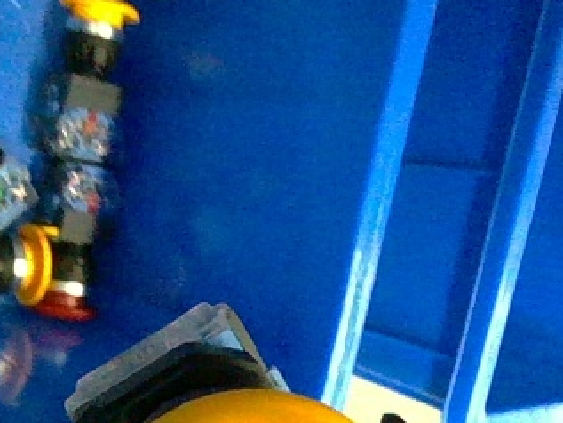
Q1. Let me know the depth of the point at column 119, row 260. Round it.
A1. 35 centimeters

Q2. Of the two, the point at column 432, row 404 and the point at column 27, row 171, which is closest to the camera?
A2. the point at column 27, row 171

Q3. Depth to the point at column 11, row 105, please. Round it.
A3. 32 centimeters

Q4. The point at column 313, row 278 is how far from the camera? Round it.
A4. 29 centimeters

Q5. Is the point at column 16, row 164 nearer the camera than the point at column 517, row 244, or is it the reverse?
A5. the point at column 16, row 164

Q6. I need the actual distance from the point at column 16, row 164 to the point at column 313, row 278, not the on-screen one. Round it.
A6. 14 centimeters

